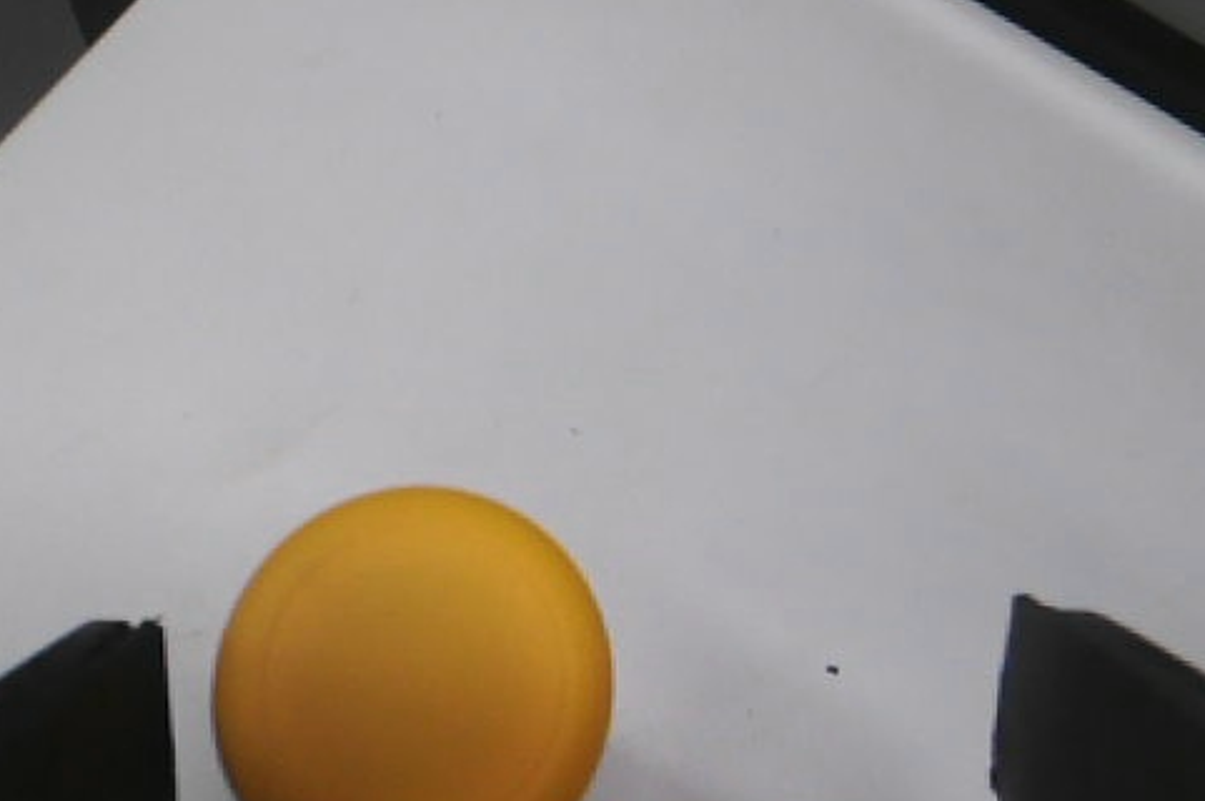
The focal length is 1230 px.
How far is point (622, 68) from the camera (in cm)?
23.5
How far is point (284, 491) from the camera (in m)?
0.197
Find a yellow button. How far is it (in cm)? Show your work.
Pixel: (414, 667)
Edges: (216, 692), (610, 692)
Size in the image = 610 - 216 = 394 px
Physical size ~ 3.7 cm
Distance = focal length * physical size / size in the image = 1230 * 3.7 / 394 = 11.6 cm
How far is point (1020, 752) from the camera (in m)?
0.104
